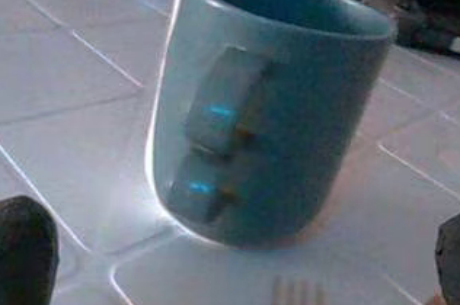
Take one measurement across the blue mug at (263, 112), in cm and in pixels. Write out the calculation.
True span ~ 7.1 cm
Endpoints: (164, 72), (347, 146)
Span in pixels = sqrt((347 - 164)**2 + (146 - 72)**2) = 197 px
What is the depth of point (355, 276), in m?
0.229
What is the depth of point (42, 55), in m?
0.342
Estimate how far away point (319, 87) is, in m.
0.185
